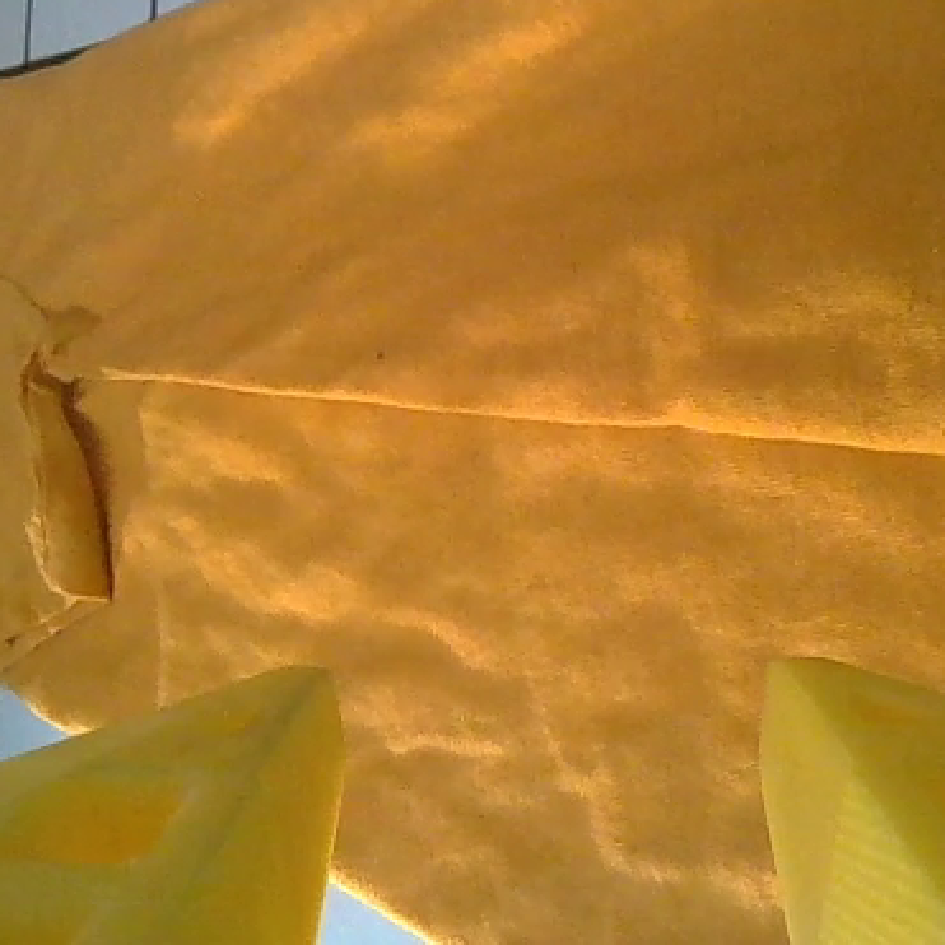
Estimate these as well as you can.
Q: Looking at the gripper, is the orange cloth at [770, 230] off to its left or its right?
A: right
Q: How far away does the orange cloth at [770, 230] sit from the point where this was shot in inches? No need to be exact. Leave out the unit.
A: 6
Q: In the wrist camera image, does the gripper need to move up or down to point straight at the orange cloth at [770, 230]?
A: up
